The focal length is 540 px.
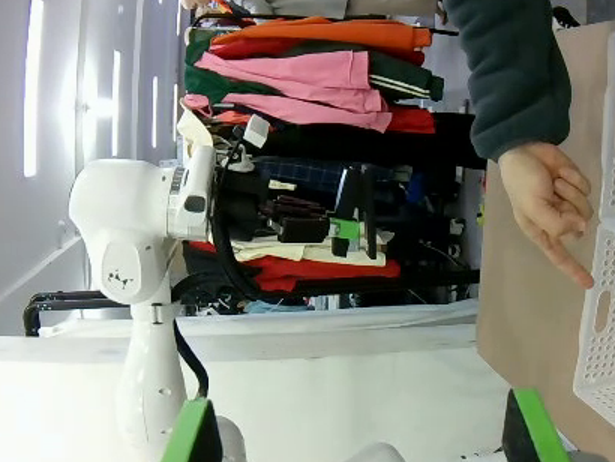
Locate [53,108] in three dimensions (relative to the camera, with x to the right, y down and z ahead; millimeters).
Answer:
(-1640, -786, 3187)

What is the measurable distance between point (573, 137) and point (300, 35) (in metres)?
1.256

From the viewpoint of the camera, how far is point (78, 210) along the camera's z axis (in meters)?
0.604

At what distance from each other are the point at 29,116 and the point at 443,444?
9.038 ft

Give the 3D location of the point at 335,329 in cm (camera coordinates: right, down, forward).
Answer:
(11.1, 40.2, 220.8)

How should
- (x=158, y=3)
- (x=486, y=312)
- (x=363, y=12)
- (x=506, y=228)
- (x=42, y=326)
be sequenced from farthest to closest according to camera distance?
(x=158, y=3) → (x=363, y=12) → (x=42, y=326) → (x=486, y=312) → (x=506, y=228)

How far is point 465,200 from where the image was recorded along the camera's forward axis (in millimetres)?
3100

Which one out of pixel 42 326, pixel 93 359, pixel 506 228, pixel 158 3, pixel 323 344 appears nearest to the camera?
pixel 506 228

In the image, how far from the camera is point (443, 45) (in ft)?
10.017

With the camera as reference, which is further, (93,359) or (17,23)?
(17,23)

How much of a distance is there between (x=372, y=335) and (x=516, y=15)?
1.782m

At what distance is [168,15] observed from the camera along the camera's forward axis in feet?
21.823

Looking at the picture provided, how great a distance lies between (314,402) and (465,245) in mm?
1546

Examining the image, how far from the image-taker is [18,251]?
266.3 centimetres

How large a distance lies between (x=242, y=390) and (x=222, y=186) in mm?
1474

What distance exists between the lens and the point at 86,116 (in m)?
3.877

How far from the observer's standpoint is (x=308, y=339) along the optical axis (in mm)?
2099

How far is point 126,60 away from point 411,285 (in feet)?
13.097

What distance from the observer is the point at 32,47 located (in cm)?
276.9

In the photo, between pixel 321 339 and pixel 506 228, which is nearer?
pixel 506 228

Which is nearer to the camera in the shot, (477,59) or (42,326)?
(477,59)

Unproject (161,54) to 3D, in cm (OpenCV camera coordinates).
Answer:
(-184.0, -218.4, 638.9)

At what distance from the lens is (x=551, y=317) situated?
760 millimetres
